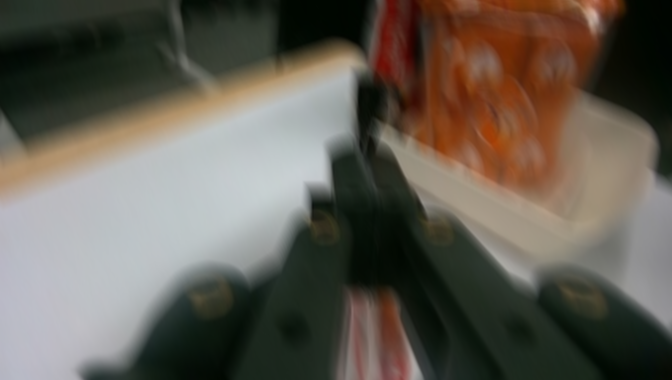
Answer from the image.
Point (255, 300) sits 65 mm from the camera.
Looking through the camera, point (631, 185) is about 245 mm away.
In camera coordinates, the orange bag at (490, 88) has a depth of 275 mm.
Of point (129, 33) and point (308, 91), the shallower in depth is point (308, 91).
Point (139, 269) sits 229 mm from the camera.
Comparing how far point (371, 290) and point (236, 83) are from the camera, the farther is point (236, 83).
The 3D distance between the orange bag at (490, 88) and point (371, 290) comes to 242 mm.
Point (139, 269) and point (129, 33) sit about 2159 mm from each other.
